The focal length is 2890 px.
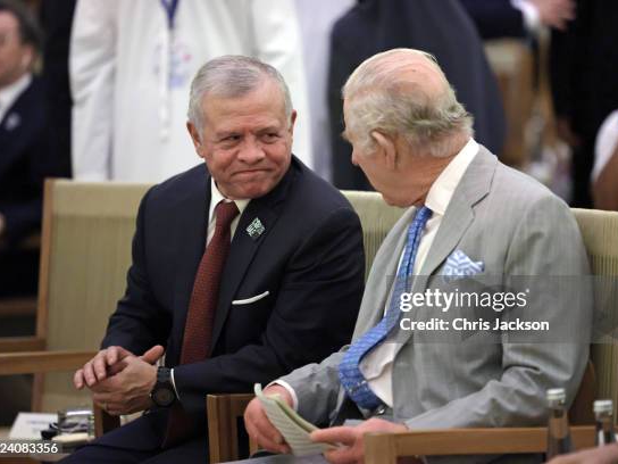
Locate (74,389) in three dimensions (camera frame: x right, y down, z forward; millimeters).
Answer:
(-822, 552, 10122)

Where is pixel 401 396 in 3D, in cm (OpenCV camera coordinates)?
(22, 39, 692)

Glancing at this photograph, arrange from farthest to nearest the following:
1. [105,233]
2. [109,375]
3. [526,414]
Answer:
[105,233], [109,375], [526,414]

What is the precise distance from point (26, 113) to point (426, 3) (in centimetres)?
266

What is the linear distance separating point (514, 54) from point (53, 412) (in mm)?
14970

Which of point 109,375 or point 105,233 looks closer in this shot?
point 109,375

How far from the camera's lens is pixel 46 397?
33.1 feet

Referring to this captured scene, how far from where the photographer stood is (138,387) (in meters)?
7.95

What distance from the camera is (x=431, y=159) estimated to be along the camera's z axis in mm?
7081

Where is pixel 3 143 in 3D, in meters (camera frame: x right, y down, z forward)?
(-1.41, -0.41, 13.31)

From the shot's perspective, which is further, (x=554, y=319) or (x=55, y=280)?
(x=55, y=280)

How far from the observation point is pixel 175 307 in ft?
27.3

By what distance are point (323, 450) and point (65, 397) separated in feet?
10.6

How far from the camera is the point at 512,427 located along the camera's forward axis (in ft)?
21.5

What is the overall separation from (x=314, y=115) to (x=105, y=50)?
105 cm

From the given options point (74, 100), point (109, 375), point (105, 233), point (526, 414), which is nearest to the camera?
point (526, 414)

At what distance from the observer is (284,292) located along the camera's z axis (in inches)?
313

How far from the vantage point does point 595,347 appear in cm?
696

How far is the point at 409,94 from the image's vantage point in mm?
6905

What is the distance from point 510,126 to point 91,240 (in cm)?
1473

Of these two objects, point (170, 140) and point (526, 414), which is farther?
point (170, 140)

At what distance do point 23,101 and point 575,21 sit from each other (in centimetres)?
311

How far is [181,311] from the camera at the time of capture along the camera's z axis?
326 inches
